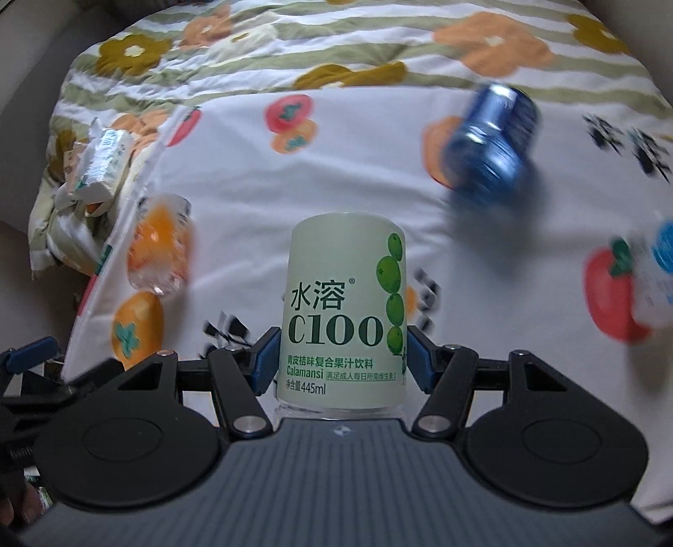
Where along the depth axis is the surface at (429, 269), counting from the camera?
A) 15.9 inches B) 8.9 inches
B
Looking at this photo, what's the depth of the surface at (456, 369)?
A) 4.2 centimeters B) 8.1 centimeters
B
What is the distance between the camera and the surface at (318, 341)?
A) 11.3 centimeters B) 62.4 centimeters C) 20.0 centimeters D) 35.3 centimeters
A
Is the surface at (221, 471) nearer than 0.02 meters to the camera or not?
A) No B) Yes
A
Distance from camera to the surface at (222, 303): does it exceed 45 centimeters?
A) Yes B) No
B
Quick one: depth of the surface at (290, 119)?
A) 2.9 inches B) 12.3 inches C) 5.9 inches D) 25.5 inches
B
